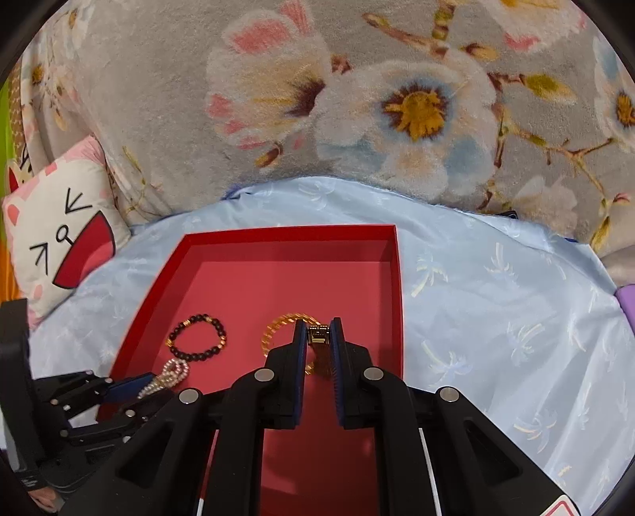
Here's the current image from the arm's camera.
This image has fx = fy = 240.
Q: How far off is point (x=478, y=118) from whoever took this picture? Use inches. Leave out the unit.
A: 7.2
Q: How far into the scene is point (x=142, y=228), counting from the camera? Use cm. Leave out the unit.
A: 42.9
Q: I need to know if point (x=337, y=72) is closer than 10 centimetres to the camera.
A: no
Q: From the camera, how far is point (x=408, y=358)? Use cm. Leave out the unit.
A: 18.9
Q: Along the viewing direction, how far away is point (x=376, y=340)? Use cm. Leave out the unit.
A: 19.5
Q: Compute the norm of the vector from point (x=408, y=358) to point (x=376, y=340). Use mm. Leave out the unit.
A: 33
